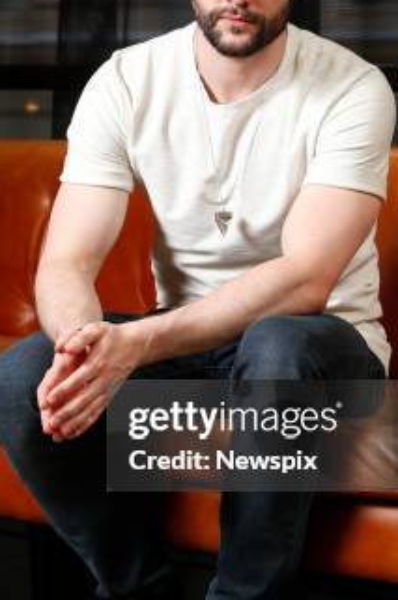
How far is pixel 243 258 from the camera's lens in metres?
2.20

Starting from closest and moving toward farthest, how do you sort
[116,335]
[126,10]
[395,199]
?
[116,335] < [395,199] < [126,10]

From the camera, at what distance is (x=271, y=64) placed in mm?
2217

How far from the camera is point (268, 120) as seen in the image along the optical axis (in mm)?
2187

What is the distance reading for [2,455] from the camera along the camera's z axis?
7.54 feet

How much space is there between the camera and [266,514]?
1944 mm

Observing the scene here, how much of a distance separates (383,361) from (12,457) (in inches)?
22.2

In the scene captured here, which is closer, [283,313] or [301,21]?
[283,313]

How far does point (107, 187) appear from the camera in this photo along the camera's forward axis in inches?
88.2

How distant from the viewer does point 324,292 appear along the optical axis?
2.07m

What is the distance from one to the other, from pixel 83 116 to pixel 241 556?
2.39 ft

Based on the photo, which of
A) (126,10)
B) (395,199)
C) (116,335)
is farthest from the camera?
(126,10)

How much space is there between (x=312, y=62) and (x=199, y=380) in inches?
20.7

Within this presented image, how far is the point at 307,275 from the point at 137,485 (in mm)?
376

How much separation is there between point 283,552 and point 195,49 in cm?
78

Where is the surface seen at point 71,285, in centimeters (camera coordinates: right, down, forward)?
(-18, -2, 213)

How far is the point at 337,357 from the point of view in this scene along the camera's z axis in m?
2.02

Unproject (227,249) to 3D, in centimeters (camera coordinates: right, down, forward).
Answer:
(4, -8, 220)

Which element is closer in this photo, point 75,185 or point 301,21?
point 75,185

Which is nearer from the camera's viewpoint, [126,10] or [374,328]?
[374,328]

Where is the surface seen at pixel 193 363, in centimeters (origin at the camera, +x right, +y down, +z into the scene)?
(-1, 9, 215)

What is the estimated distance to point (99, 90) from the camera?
227 centimetres

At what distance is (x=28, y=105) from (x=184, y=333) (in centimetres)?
147
